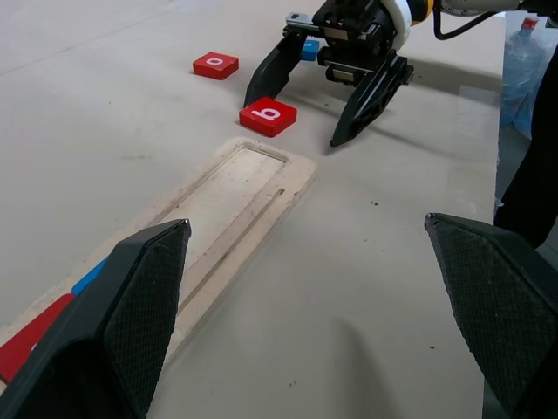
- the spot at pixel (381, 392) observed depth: 0.122 m
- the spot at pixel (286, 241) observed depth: 0.172 m
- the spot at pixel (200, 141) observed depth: 0.230 m
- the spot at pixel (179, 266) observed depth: 0.094 m
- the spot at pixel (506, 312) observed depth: 0.067 m
